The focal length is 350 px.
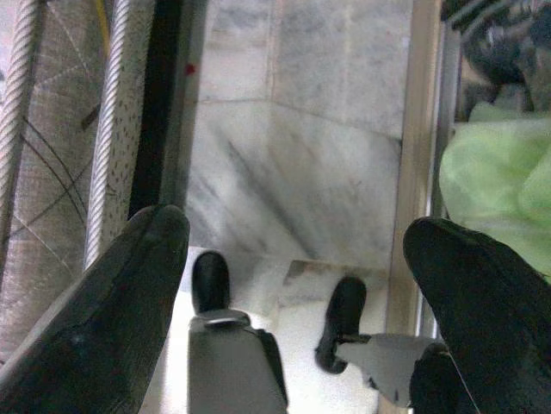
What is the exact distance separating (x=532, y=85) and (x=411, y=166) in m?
0.241

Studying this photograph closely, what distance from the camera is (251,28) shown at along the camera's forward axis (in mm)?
689

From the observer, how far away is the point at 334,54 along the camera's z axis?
722mm

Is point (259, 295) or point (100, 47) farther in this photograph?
point (259, 295)

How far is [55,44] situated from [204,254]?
1.582 feet

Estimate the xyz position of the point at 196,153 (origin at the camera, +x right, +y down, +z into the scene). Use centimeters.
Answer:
(-16.2, -10.2, 66.7)

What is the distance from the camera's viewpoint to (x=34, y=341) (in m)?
0.055

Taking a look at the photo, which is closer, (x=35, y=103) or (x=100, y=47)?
(x=35, y=103)

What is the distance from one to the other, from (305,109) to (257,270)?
335 millimetres

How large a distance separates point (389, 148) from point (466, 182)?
0.220 metres

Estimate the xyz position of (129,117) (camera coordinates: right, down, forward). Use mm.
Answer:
(-144, -85, 331)

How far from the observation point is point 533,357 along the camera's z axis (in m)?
0.059

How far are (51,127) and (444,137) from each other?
67.4cm

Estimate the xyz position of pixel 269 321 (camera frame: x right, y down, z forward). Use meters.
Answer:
(-0.024, 0.219, 0.683)

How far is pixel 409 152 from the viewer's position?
0.746 metres

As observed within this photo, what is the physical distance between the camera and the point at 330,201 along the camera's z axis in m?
0.718

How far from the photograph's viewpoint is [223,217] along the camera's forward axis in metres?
0.674

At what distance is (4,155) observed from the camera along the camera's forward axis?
21.9cm

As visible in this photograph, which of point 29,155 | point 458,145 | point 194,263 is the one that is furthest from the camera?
point 194,263

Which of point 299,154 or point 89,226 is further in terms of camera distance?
point 299,154

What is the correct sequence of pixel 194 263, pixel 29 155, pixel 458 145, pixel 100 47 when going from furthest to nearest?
1. pixel 194 263
2. pixel 458 145
3. pixel 100 47
4. pixel 29 155

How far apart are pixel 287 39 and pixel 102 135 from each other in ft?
1.729

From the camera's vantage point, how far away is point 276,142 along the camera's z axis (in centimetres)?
69.8
